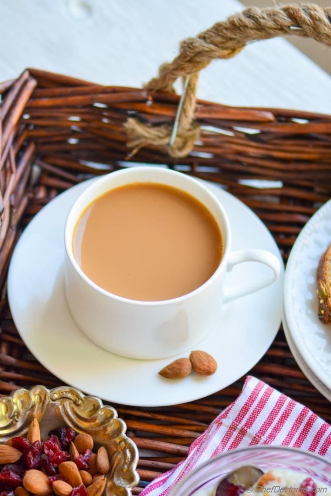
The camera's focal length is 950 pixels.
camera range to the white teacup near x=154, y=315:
50.2 cm
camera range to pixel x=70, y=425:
49.3 cm
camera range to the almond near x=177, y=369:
52.1 cm
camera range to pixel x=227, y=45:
54.6 cm
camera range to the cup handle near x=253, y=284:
54.4 cm
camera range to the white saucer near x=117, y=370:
52.6 cm
